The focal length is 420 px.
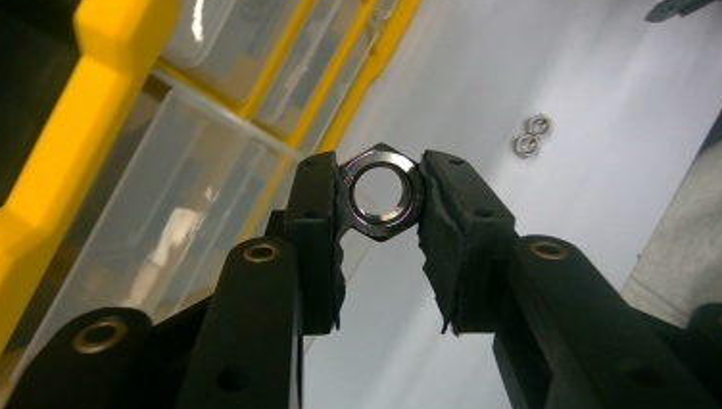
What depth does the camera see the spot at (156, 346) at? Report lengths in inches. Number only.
2.5
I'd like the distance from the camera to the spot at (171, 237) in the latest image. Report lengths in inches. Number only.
7.2
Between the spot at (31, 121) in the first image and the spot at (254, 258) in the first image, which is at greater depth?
spot at (31, 121) in the first image
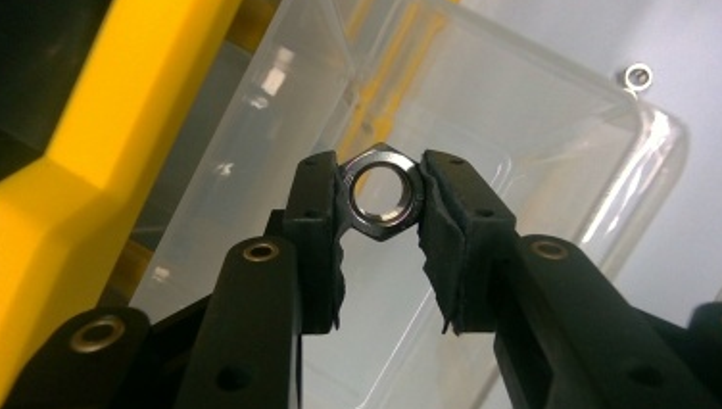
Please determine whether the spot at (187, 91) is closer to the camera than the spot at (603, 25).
Yes.
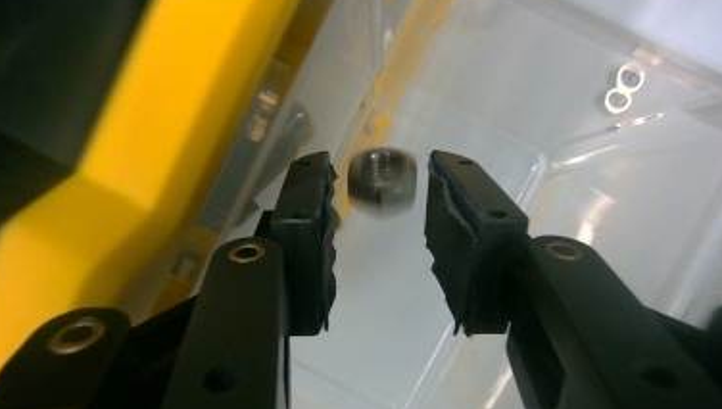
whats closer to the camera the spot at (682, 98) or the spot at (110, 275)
spot at (110, 275)
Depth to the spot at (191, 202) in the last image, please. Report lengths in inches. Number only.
2.5
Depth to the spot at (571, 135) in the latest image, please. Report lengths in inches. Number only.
14.0
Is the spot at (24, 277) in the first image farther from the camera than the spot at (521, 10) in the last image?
No.
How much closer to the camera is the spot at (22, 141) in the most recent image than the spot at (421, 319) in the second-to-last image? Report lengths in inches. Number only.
12.2
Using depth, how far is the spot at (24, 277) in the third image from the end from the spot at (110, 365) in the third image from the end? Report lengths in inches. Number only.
3.7
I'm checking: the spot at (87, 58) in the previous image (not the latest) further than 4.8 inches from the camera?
No.
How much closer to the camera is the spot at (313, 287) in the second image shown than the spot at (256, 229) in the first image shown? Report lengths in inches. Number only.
8.8
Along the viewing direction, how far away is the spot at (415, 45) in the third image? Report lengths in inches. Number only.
13.6
